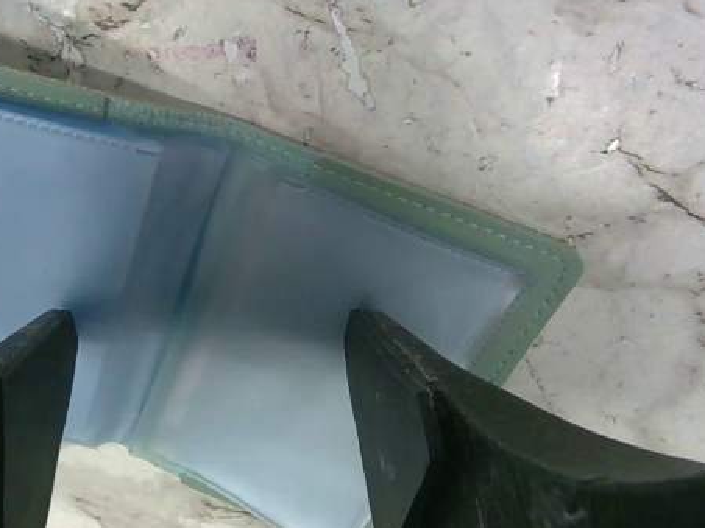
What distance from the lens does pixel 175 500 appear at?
19.9cm

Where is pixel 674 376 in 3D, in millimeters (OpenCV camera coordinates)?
(69, 24, 159)

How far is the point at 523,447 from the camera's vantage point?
0.077 metres

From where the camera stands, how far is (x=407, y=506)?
0.104 metres

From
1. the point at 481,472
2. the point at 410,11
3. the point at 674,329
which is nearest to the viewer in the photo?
the point at 481,472

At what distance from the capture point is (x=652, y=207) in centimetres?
13.9

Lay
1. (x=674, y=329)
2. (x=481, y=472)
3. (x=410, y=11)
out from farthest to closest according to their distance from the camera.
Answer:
(x=674, y=329), (x=410, y=11), (x=481, y=472)

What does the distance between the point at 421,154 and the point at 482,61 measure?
0.021 m

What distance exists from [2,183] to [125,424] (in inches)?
3.01

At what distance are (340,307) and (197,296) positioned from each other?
0.033 m

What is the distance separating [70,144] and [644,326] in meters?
0.123

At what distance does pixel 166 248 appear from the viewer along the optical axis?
0.140m

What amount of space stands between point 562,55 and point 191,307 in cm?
9.2

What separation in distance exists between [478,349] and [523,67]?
0.199 feet

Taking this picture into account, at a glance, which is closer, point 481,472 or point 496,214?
point 481,472

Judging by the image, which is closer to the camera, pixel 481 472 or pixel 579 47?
pixel 481 472

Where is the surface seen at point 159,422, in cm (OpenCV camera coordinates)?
(-5.1, 4.2, 17.3)

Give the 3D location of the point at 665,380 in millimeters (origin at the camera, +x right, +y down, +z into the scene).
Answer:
(67, 25, 160)

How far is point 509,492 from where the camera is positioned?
0.069 m

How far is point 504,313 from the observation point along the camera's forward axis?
0.487 ft

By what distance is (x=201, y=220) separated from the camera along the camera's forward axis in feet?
0.462

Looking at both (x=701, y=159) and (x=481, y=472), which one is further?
(x=701, y=159)

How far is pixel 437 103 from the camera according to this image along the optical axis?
13.0 cm
